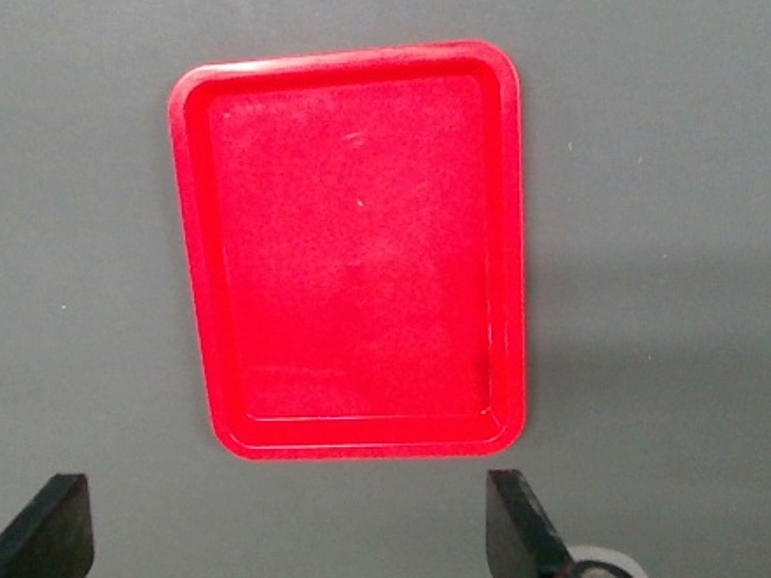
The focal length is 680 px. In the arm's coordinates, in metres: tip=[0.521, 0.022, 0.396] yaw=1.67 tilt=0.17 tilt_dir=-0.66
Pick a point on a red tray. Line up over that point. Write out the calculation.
Red tray: pixel (200, 271)
Where the gripper would land: (380, 231)
Error right in the picture ≈ -0.149 m
Error up in the picture ≈ -0.031 m
Picture right, in the arm's axes = (cos(yaw), sin(yaw)) = (cos(1.67), sin(1.67)) = (-0.099, 0.995)
Picture up, in the arm's axes = (-sin(yaw), cos(yaw)) = (-0.995, -0.099)
Move = error right · picture right + error up · picture up = -0.149 · (-0.099, 0.995) + (-0.031) · (-0.995, -0.099) = (0.046, -0.145) m
Target = tip + move = (0.521, 0.022) + (0.046, -0.145) = (0.567, -0.123) m
Distance to move = √(0.046² + (-0.145)²) = 0.152 m
Lined up already (within 0.02 m)? 0.152 ≥ 0.02, so no
